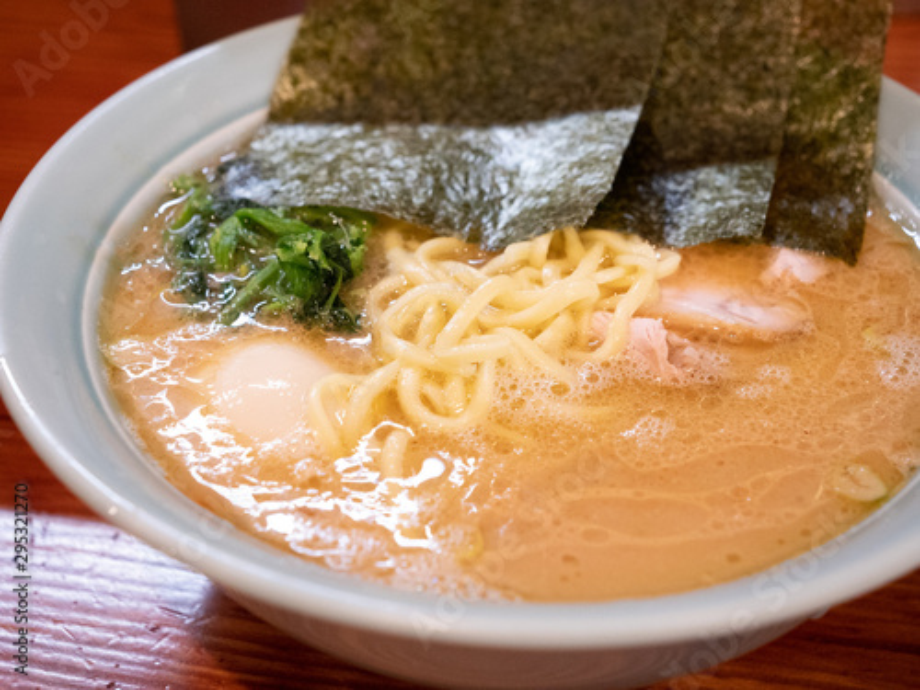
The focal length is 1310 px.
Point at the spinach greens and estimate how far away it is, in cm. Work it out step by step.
Location: (264, 256)
Edges: (166, 238), (357, 273)
Span in the image = sqrt((357 - 166)**2 + (273 - 238)**2) = 194 px
Physical span ~ 4.8 cm
Depth = focal length * physical span / span in the image = 1310 * 4.8 / 194 = 32.4 cm
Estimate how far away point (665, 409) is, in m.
0.290
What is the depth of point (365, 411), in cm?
28.4
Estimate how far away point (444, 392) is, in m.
0.293
